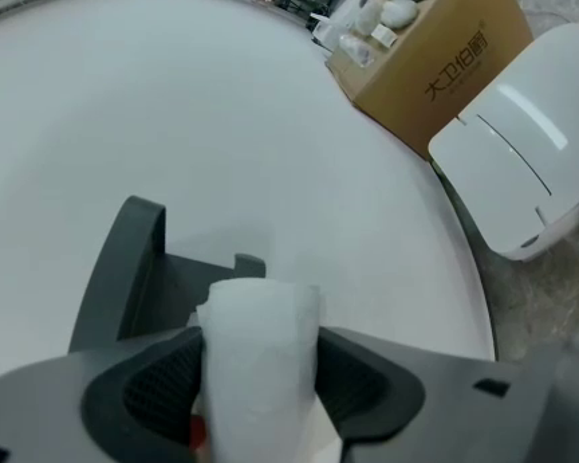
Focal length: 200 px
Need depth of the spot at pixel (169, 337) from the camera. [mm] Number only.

65

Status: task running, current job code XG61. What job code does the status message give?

The job code is XG61.

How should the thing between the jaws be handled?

Hold it with gentle, even pressure so that it doesn't get crushed or slip out.

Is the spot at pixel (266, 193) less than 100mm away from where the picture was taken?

nope

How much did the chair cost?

I can't tell what the chair cost from a photo.

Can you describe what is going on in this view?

A dark gripper has a white, roll-like item between its jaws above a large white table, next to a dark grey plastic piece. Beyond the table's edge are a cardboard box with Chinese writing on it and a white chair. Some small, clear and white items sit on top of the box.

